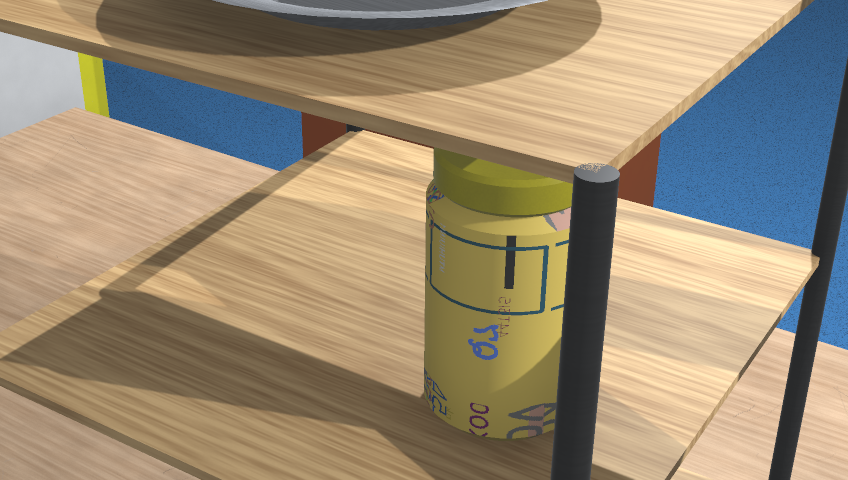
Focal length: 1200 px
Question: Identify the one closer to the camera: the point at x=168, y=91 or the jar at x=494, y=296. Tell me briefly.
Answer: That's the jar at x=494, y=296.

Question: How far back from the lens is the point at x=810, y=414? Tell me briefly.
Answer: Approximately 78.7 cm.

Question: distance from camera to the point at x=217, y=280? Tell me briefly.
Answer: 59.3 cm or so.

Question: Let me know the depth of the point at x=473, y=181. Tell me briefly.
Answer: 42.9 cm or so.

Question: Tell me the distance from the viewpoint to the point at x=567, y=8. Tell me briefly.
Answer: The depth is 43.7 cm.

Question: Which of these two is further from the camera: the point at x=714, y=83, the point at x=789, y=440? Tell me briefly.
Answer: It's the point at x=789, y=440.

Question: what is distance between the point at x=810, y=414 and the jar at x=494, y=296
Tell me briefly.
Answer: 42.2 cm or so.

